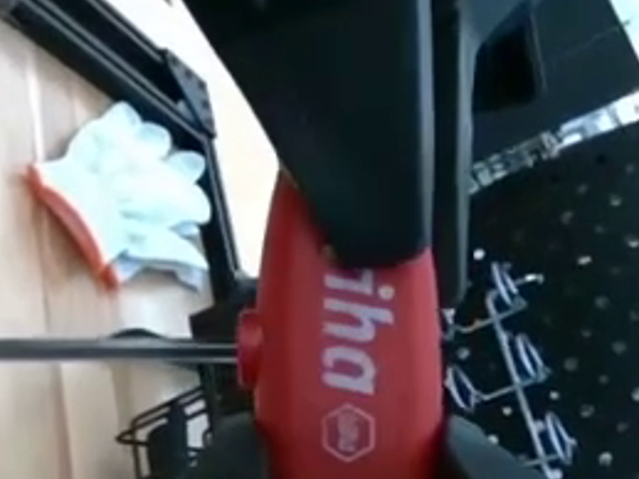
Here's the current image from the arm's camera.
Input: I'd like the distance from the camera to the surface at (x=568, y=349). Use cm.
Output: About 41.4 centimetres.
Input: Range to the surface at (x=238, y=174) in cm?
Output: About 75.8 centimetres.
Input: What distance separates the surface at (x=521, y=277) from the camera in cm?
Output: About 43.7 centimetres.
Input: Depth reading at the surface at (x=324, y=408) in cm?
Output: About 9.2 centimetres.
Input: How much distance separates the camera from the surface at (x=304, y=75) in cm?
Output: About 10.0 centimetres.
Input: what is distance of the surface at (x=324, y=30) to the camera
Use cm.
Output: About 10.1 centimetres.
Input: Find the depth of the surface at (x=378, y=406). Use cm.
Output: About 9.3 centimetres.
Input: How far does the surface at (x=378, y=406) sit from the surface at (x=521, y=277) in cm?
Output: About 35.9 centimetres.
